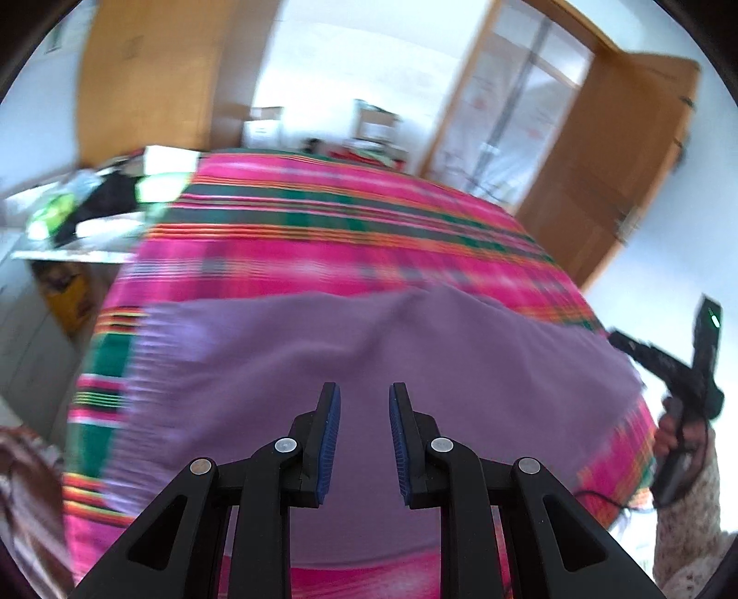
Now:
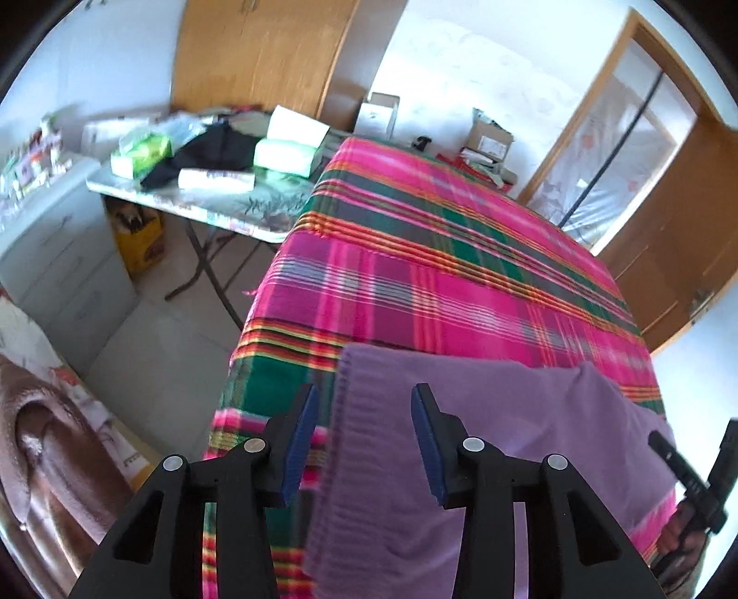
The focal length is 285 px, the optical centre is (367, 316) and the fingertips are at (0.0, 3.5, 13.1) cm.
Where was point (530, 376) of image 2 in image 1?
[340, 303]
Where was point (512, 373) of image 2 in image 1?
[311, 304]
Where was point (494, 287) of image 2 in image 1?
[328, 242]
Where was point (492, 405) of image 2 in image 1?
[279, 334]
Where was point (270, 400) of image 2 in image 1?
[114, 363]
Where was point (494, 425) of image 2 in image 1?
[281, 352]
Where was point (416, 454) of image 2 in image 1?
[186, 381]
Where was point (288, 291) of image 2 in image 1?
[131, 286]
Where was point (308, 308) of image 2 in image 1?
[146, 294]
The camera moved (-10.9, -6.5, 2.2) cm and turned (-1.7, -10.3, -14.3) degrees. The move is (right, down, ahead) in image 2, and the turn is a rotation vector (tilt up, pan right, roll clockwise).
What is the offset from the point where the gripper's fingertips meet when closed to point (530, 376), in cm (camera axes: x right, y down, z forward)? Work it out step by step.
Same point in image 1: (340, 303)
Lens distortion: too large to triangulate
Estimated depth: about 19.6 cm
Right of the camera: about 13.0 cm
Down from the camera: about 4.8 cm
From the fingertips = (right, down, depth) - fingertips = (13.0, 4.8, 19.6) - (0.0, 3.5, 13.1) = (13.0, 1.3, 6.5) cm
Between the fingers? no
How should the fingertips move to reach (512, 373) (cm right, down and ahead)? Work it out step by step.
Same point in image 1: (311, 304)
Lens distortion: too large to triangulate
Estimated depth: about 19.3 cm
Right of the camera: about 11.0 cm
Down from the camera: about 4.4 cm
From the fingertips = (right, down, depth) - fingertips = (11.0, 4.4, 19.3) - (0.0, 3.5, 13.1) = (11.0, 0.9, 6.2) cm
Between the fingers? no
